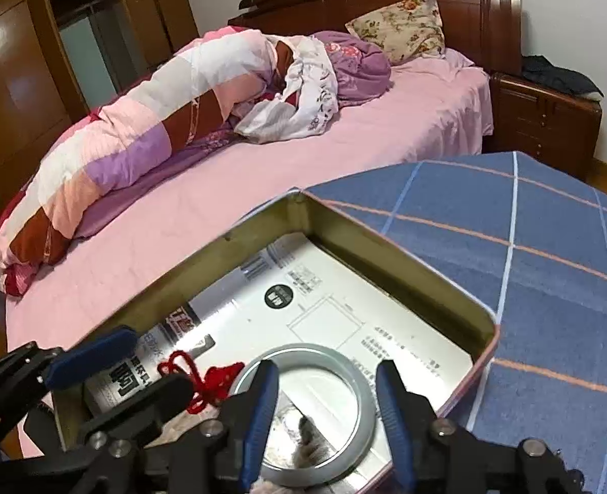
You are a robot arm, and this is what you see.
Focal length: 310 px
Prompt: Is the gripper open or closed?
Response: Open

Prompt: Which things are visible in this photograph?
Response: Bed, quilt, pillow, nightstand, plaid cloth, metal tin, ring, red cord, gripper

Prompt: Can you tell me whether the spot at <95, 88> or the open metal tin at <434, 299> is closer to the camera?
Response: the open metal tin at <434, 299>

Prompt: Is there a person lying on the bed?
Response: No, nobody is lying on the bed.

